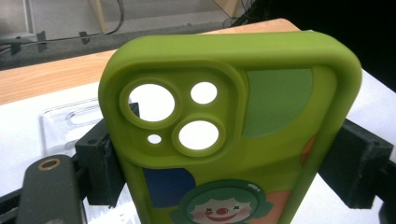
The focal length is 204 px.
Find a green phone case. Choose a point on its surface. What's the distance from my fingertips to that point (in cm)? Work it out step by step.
Where the fingertips would meet: at (215, 115), depth ≈ 11.2 cm
Green phone case: at (233, 135), depth ≈ 7.2 cm
Forward = object depth - fingertip depth = 7.2 - 11.2 = -4.0 cm
Right of the fingertips ≈ 0.3 cm
Down from the fingertips ≈ 0.6 cm
Total distance = √(forward² + right² + down²) = √((-4.0)² + 0.3² + 0.6²) = 4.1 cm
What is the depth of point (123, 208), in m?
0.247
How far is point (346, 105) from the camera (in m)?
0.068
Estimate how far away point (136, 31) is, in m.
1.603
